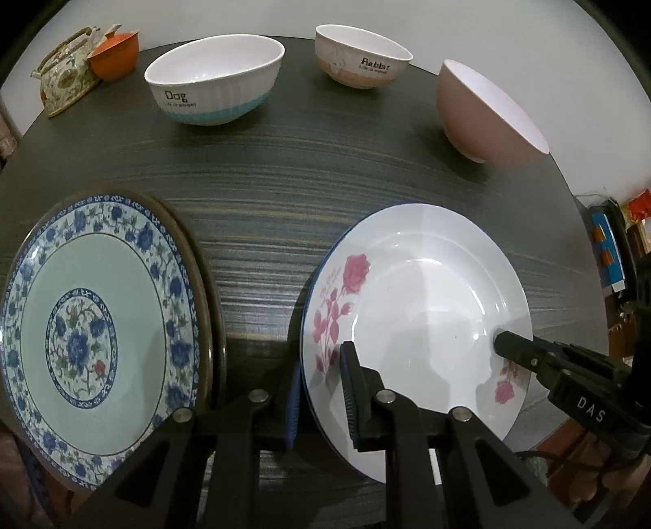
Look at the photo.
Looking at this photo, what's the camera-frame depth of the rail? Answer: Can't see any rail
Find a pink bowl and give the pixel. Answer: (484, 110)
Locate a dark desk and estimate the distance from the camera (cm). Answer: (285, 171), 16.1 cm
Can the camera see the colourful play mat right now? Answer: Nope
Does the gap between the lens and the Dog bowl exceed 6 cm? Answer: Yep
